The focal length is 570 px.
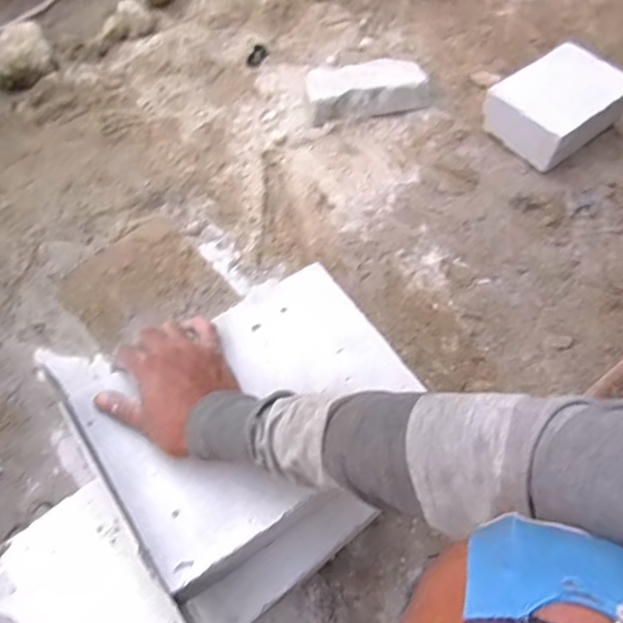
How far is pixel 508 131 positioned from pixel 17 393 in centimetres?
83.4

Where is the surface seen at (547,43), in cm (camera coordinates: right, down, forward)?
(45.5, -51.4, 113.9)

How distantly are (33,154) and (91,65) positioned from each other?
30.6 cm

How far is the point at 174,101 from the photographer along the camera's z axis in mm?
1062

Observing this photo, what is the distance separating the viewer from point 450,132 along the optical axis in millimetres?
986

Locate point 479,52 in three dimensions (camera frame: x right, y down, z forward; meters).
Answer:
(0.314, -0.482, 1.103)

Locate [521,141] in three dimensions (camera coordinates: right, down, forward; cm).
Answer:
(33.5, -27.0, 93.5)

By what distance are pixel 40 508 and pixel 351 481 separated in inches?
18.48

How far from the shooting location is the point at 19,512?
0.66m

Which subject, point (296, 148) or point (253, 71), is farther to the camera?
point (253, 71)

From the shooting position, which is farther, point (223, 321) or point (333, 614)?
point (333, 614)

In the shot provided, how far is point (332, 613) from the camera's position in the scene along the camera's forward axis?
61.3cm

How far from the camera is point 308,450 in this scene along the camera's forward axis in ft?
1.29

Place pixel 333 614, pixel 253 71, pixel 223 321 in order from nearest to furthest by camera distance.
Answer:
pixel 223 321
pixel 333 614
pixel 253 71

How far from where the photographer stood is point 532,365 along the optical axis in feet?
2.58

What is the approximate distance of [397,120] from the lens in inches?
39.16

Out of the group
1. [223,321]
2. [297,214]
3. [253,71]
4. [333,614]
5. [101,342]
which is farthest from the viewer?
[253,71]

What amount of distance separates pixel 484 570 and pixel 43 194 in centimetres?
91.5

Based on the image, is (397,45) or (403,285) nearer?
(403,285)

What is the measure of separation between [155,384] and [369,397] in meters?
0.19

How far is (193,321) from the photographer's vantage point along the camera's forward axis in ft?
1.79

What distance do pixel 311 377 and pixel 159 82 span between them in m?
0.79

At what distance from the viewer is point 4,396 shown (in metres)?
0.76
